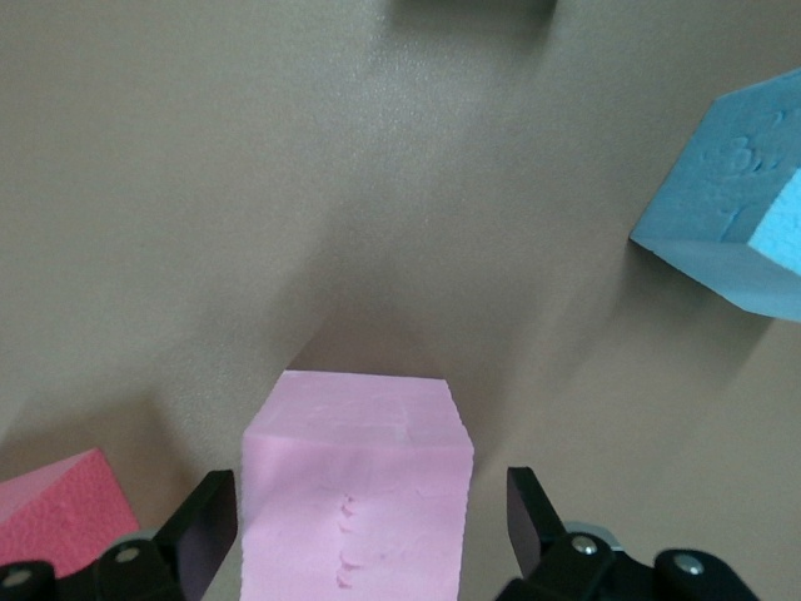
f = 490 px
**Is the pink block at 356,495 positioned less than 0.02 m from the arm's fingertips?
A. Yes
B. No**
B

